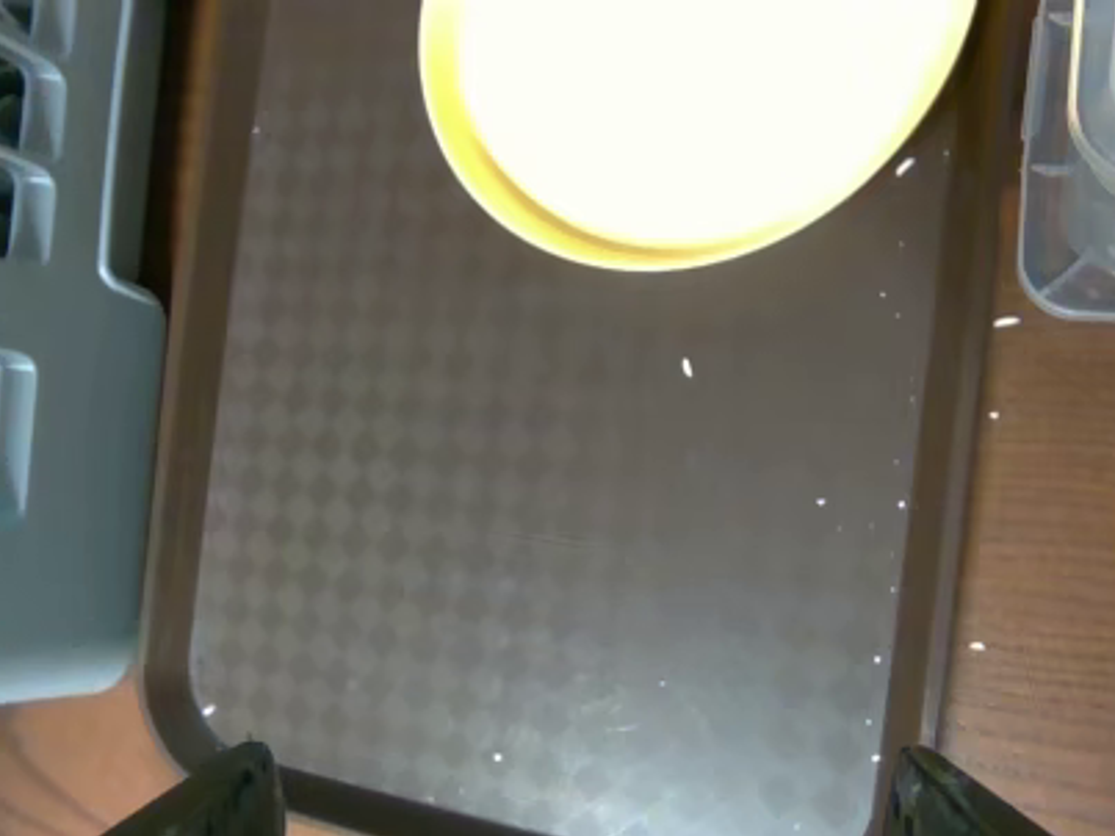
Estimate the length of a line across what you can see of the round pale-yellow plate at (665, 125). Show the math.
Actual size ~ 15.9 cm
Edge pixels: (435, 135), (908, 135)
Apparent size = 908 - 435 = 473 px
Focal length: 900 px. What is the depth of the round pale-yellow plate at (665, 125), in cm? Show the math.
Distance = focal length * actual size / apparent size = 900 * 15.9 / 473 = 30.3 cm
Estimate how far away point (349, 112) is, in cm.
35.5
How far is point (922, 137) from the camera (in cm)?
27.9
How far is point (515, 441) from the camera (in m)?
0.325
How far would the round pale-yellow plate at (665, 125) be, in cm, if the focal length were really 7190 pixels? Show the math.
Distance = focal length * actual size / apparent size = 7190 * 15.9 / 473 = 241.7 cm
